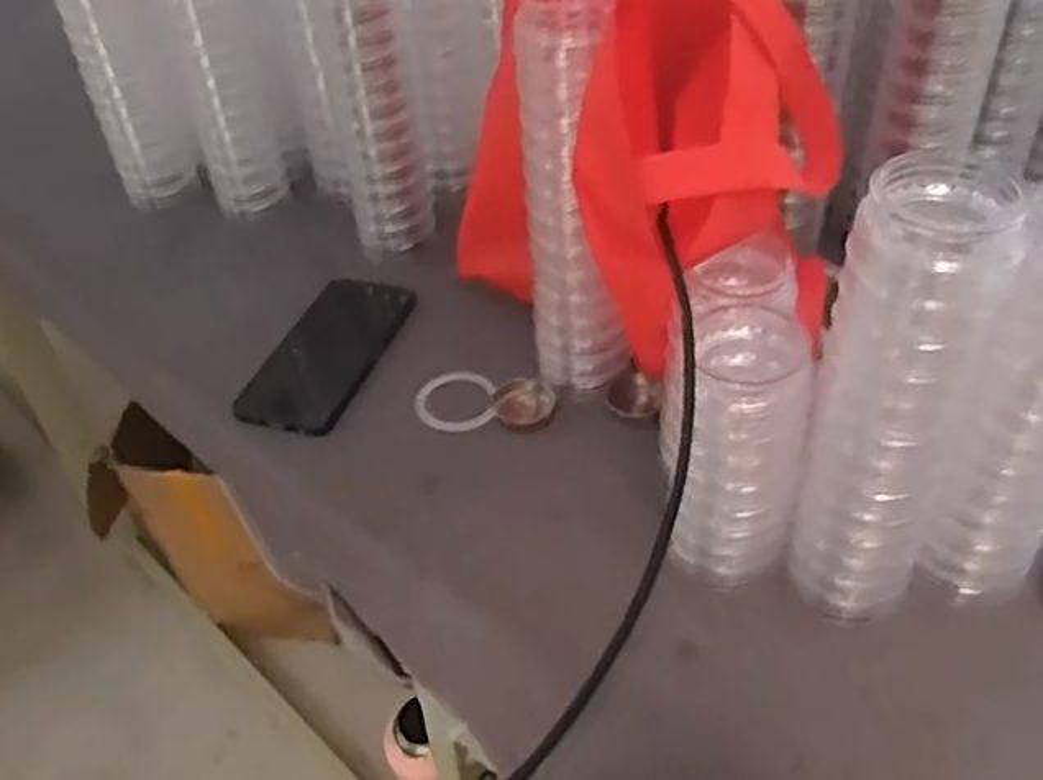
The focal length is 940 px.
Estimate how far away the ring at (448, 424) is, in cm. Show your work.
Edges: (414, 409), (495, 409)
True size ≈ 5.9 cm
Apparent size = 495 - 414 = 81 px
Depth = focal length · true size / apparent size = 940 · 5.9 / 81 = 68.5 cm
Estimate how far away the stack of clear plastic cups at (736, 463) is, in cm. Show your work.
Edges: (757, 306), (710, 579)
True size ≈ 15.5 cm
Apparent size = √((757 - 710)² + (579 - 306)²) = 277 px
Depth = focal length · true size / apparent size = 940 · 15.5 / 277 = 52.6 cm
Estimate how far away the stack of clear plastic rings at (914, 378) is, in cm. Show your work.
Edges: (959, 158), (837, 617)
True size ≈ 23.5 cm
Apparent size = √((959 - 837)² + (617 - 158)²) = 475 px
Depth = focal length · true size / apparent size = 940 · 23.5 / 475 = 46.5 cm
